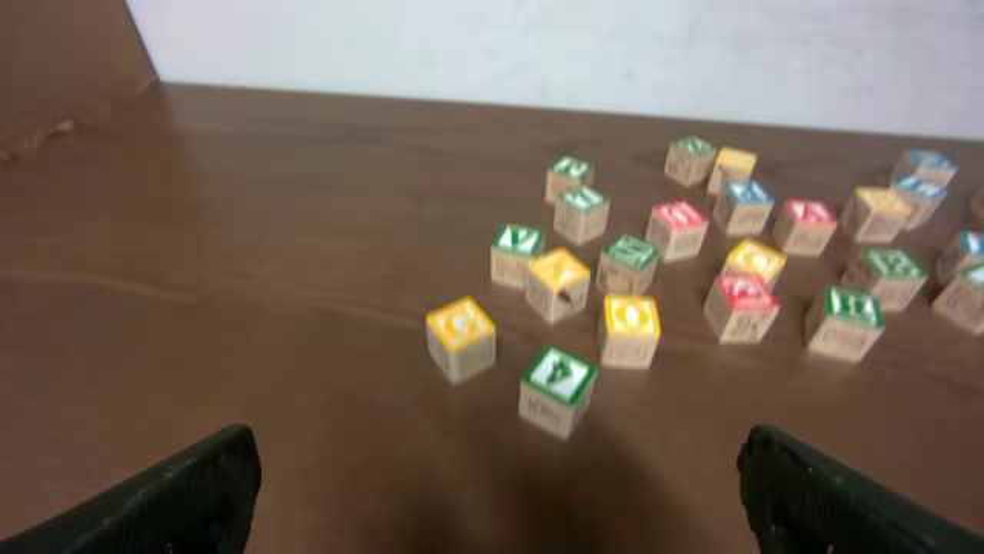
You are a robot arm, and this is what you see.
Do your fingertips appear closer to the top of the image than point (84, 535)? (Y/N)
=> Y
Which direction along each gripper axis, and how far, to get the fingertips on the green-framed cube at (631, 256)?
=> right: 8.8 cm / down: 5.8 cm / forward: 22.7 cm
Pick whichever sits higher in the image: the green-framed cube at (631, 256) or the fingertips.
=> the green-framed cube at (631, 256)
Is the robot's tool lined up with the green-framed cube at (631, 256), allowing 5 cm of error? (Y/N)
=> N
